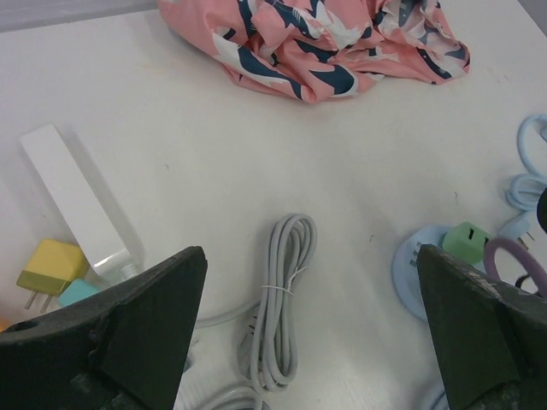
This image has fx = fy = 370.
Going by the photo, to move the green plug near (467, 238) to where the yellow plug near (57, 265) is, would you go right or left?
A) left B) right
A
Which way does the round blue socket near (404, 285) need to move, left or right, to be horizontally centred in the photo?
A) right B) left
B
